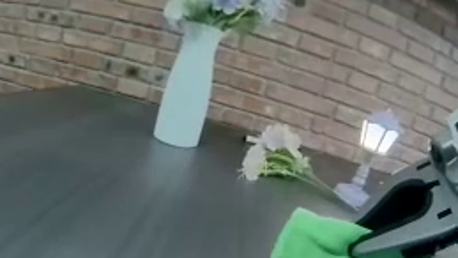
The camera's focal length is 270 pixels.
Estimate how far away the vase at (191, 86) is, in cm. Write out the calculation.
Real size ~ 8.5 cm
Edges: (168, 80), (211, 91)
Size in pixels = sqrt((211 - 168)**2 + (91 - 80)**2) = 44 px
Distance from the camera = focal length * real size / size in pixels = 270 * 8.5 / 44 = 52.2 cm
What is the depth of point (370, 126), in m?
0.443
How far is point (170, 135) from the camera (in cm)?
51.2
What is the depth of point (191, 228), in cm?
27.3
